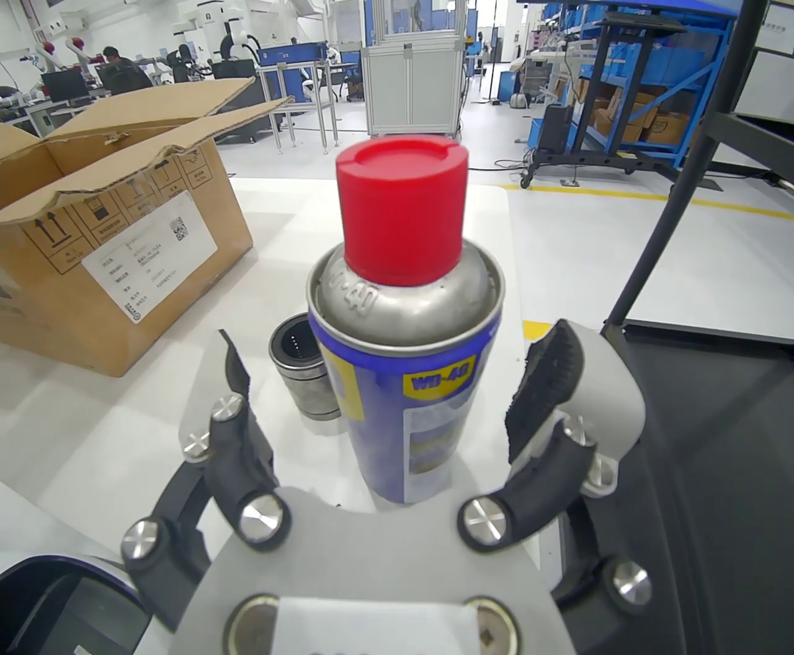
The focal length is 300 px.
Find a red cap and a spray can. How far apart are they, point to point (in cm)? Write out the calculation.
Red cap: at (401, 187), depth ≈ 6.4 cm
Spray can: at (406, 301), depth ≈ 8.1 cm
Gap in the image plane ≈ 2.4 cm
Depth gap = 8.1 − 6.4 = 1.7 cm
Distance = √(gap in the image plane² + depth gap²) = √(2.4² + 1.7²) = 2.9 cm
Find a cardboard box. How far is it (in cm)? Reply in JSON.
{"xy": [122, 219], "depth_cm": 24.8}
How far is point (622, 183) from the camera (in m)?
2.016
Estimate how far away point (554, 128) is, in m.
2.000
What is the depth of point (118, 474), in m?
0.210
